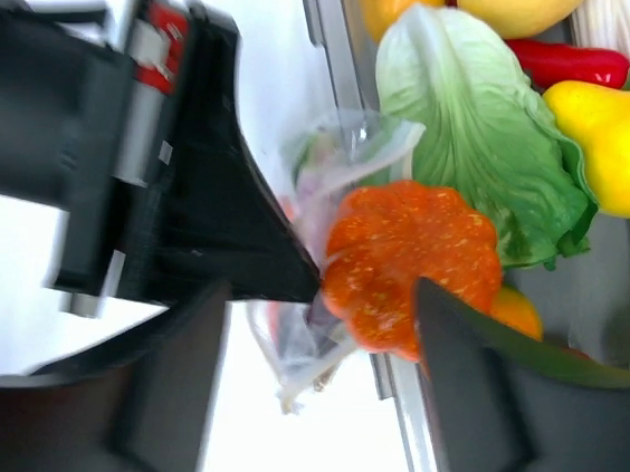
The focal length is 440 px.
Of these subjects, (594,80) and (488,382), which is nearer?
(488,382)

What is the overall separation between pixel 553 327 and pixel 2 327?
0.52 m

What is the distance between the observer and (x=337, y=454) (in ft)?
1.12

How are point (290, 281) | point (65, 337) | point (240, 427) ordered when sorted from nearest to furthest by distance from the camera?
1. point (290, 281)
2. point (240, 427)
3. point (65, 337)

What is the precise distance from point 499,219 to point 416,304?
9.5cm

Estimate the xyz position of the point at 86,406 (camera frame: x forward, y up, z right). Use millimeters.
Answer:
(62, -24, -32)

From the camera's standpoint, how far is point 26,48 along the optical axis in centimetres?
12.2

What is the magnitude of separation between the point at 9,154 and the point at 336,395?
28.5 centimetres

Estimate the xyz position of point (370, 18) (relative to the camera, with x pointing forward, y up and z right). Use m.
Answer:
(0.295, 0.149, 0.038)

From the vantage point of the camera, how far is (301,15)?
0.37 metres

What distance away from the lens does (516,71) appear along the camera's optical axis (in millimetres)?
237

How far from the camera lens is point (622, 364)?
0.28m

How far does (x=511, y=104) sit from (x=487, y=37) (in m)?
0.04

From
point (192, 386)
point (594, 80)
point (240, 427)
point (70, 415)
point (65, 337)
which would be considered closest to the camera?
point (70, 415)

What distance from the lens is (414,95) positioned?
24.6 centimetres

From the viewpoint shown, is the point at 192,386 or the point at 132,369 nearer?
the point at 132,369

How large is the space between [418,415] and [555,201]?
0.14m

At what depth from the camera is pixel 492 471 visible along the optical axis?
0.08m

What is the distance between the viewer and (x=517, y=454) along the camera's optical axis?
0.229 ft

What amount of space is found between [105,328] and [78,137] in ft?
1.14

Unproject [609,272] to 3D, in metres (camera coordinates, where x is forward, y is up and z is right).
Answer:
(0.286, -0.025, 0.197)

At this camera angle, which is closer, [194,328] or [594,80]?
[194,328]

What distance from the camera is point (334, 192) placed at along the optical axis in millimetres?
210
